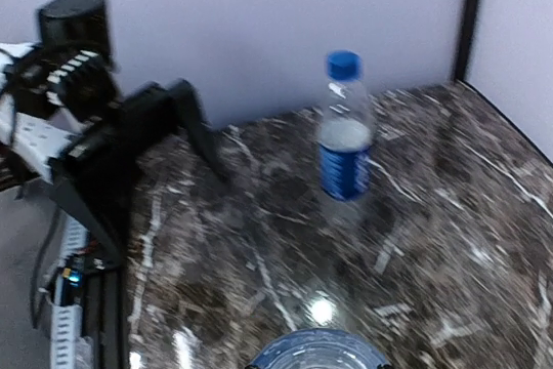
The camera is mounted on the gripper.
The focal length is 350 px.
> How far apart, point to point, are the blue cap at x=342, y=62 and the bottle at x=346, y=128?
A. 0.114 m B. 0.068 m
B
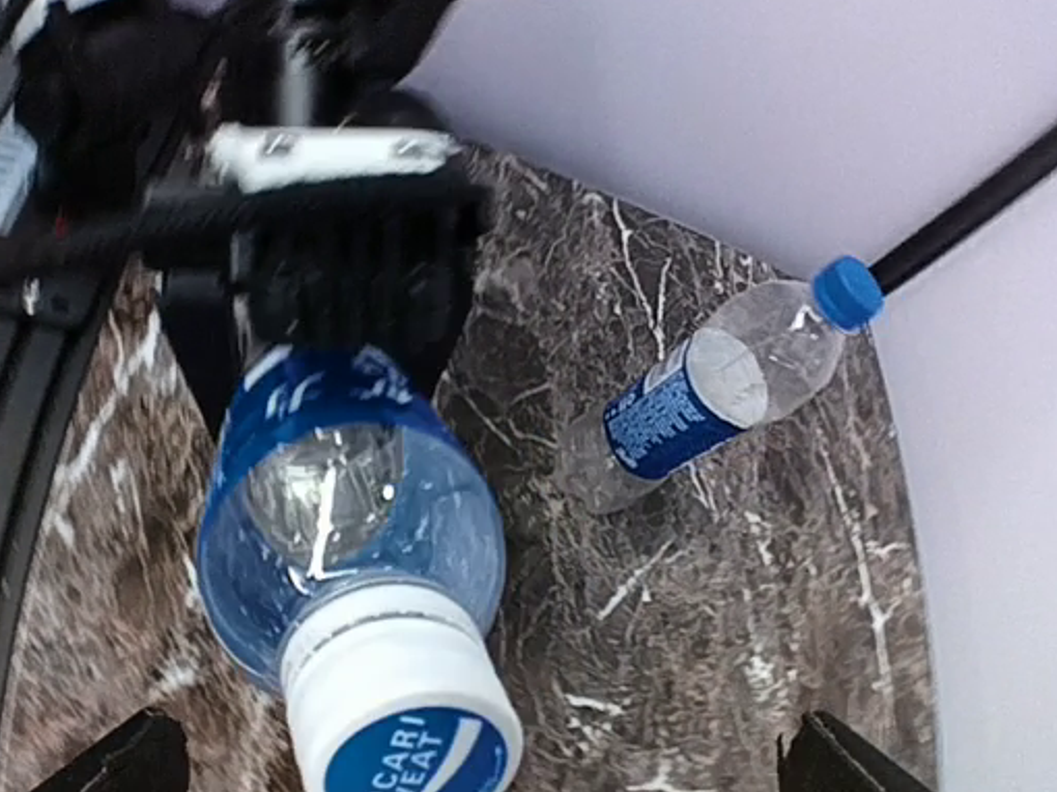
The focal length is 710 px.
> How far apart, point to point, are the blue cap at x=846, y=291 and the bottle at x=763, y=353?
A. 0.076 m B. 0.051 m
B
